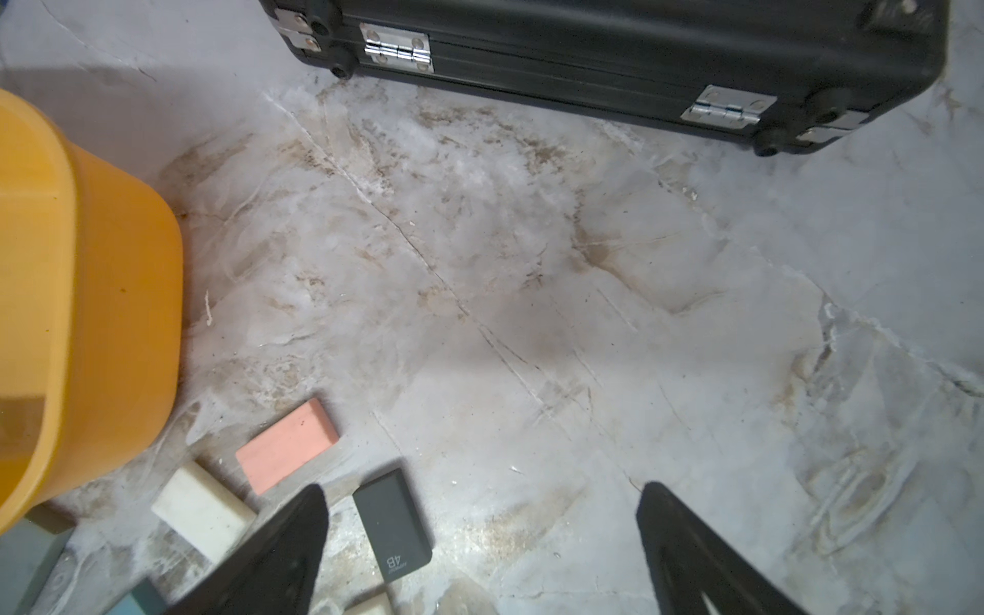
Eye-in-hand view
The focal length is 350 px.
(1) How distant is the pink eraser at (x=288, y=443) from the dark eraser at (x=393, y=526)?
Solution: 2.6 inches
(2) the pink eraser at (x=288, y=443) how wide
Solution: 1.0 inches
